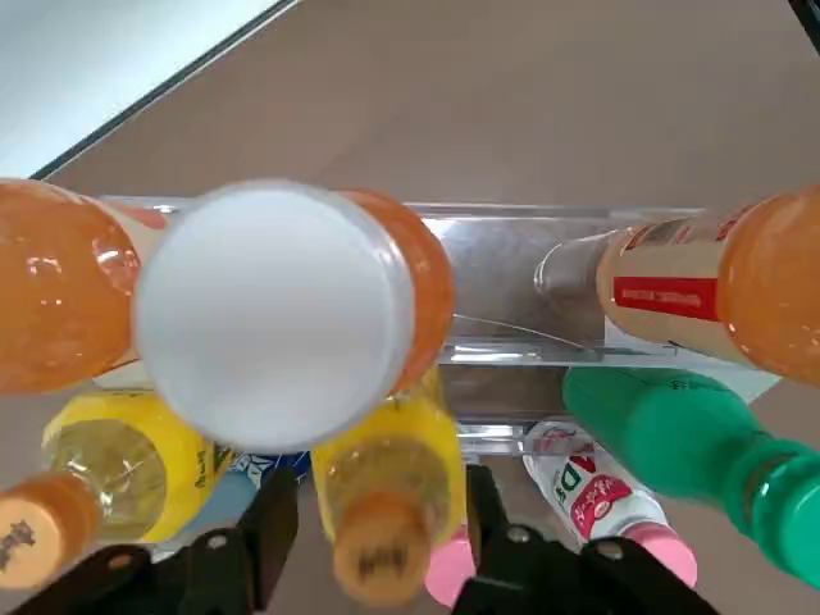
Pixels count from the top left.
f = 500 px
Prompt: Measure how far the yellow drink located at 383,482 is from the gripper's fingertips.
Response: Close to 1.3 centimeters.

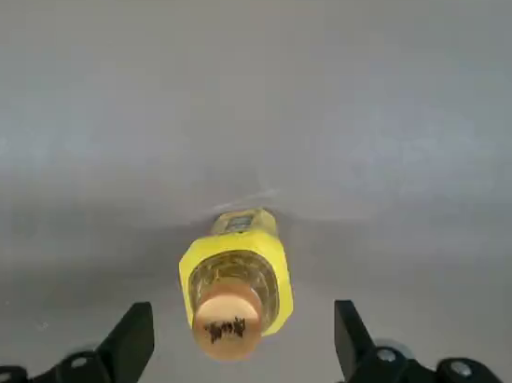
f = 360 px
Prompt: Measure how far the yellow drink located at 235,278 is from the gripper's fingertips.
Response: Close to 1.3 centimeters.

